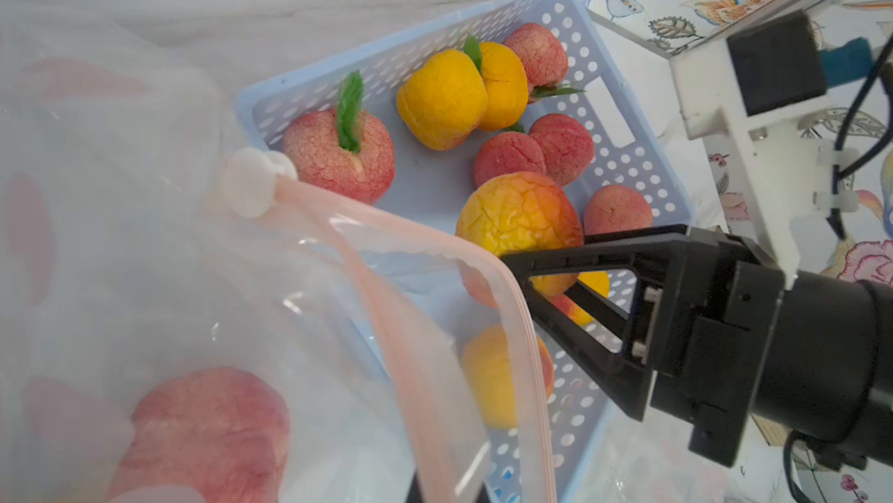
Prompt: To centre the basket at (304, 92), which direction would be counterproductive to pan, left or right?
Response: right

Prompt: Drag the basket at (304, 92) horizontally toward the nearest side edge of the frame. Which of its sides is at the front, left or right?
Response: left

